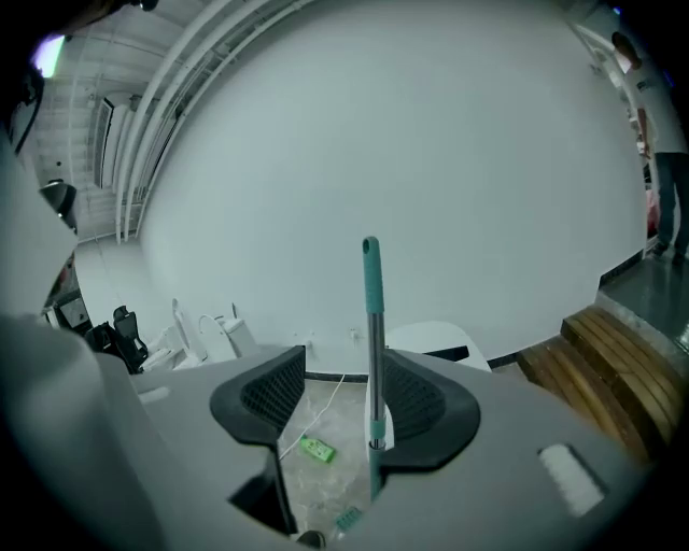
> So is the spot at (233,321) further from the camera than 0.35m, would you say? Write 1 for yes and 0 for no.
1
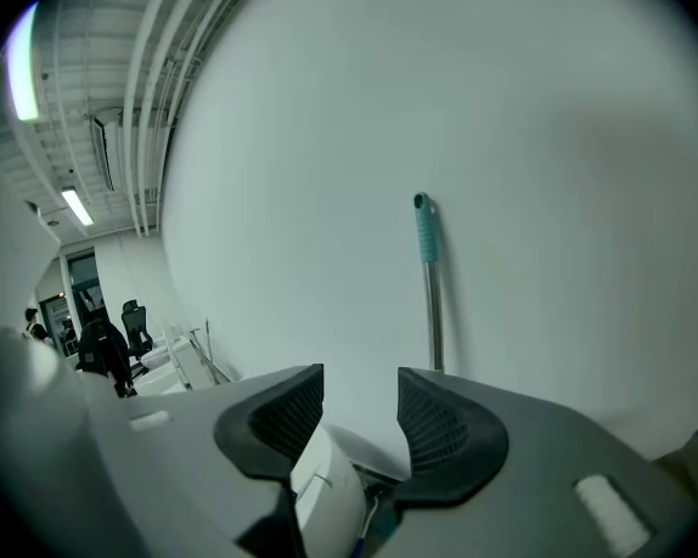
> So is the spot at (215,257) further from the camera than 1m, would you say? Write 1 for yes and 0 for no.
0
